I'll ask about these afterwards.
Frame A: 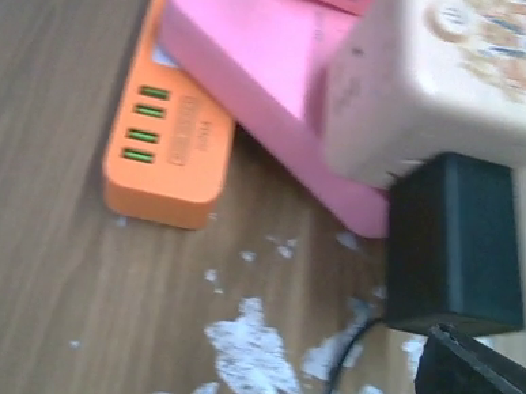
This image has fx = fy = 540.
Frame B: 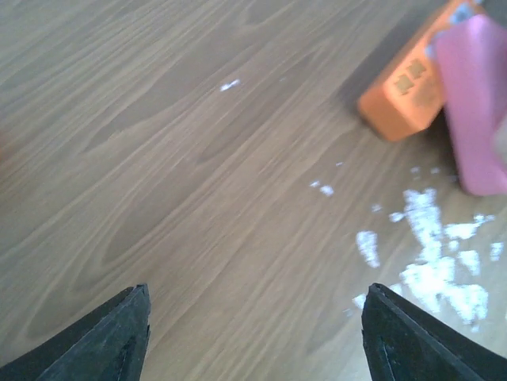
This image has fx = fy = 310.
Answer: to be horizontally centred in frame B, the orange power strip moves left.
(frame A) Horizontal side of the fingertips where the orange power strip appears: left
